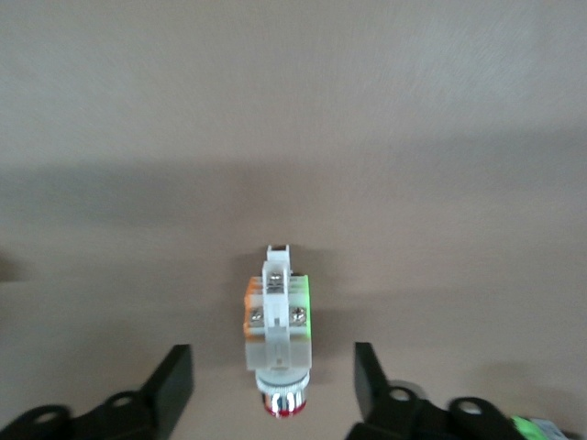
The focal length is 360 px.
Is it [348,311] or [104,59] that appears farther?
[348,311]

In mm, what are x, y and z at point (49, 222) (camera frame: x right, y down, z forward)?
(-124, -1, 178)

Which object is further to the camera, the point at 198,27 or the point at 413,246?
the point at 413,246

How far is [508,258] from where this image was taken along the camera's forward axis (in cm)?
18.4

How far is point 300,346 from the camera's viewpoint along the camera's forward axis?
15.9cm

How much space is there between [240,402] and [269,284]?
0.095 m

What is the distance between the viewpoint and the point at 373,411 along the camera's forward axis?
10.3cm

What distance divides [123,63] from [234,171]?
0.068 meters

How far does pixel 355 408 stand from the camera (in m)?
0.211

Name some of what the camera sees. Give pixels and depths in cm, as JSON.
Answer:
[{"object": "red button", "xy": [281, 321], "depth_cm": 15.5}]

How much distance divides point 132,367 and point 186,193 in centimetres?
10.8

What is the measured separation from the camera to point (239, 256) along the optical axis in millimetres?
184

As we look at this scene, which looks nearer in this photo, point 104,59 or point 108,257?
point 104,59

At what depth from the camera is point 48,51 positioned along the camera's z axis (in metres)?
0.156

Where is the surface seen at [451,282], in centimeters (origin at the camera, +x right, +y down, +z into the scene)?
(8.3, 3.1, 18.8)

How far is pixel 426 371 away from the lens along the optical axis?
0.204 meters

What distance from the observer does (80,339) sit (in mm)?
197

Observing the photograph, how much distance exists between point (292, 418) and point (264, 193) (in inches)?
5.42
